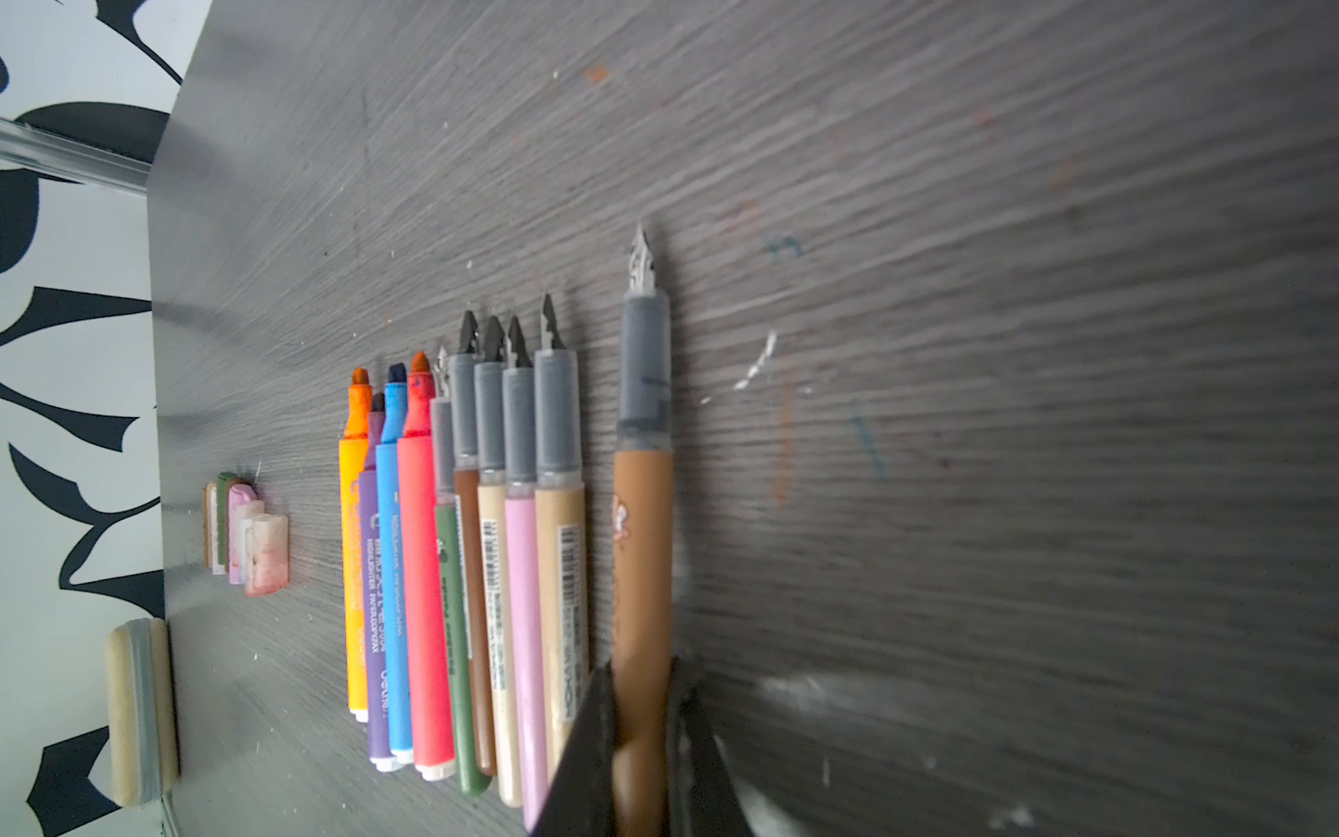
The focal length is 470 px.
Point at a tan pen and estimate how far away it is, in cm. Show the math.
Position in the image: (644, 460)
Endpoints: (613, 531), (671, 531)
Apparent size = 671 − 613 = 58 px
Physical size ≈ 1.1 cm
Depth = focal length × physical size ÷ apparent size = 470 × 1.1 ÷ 58 = 8.9 cm
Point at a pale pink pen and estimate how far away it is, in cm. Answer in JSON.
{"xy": [518, 379], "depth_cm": 11.8}
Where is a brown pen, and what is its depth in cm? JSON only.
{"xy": [462, 361], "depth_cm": 13.3}
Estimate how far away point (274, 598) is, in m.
0.281
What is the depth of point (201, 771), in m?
0.443
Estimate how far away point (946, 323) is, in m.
0.070
